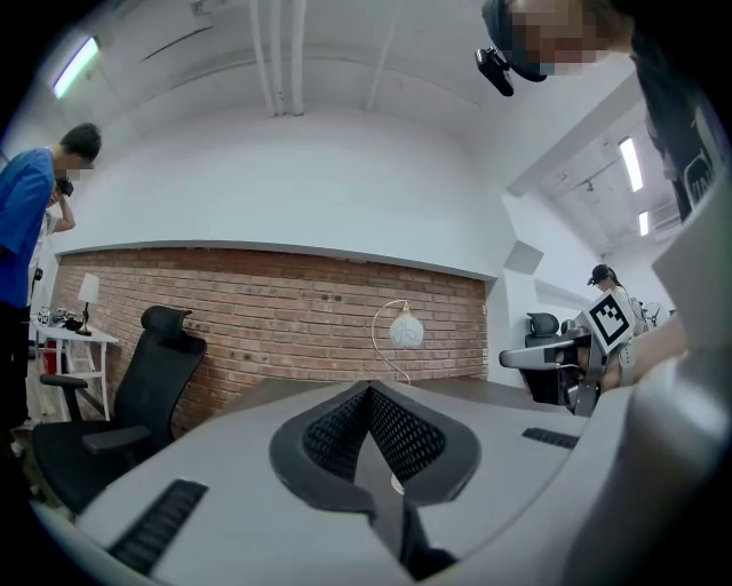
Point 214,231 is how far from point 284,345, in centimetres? Somewhere around 74.6 centimetres.
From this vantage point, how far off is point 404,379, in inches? I'd say 36.2 inches.
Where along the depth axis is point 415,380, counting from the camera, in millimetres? I'd say 916 millimetres.
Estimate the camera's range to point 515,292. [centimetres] It's about 100.5 centimetres away.
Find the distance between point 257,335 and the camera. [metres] It's about 0.809 metres away.
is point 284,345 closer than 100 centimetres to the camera yes
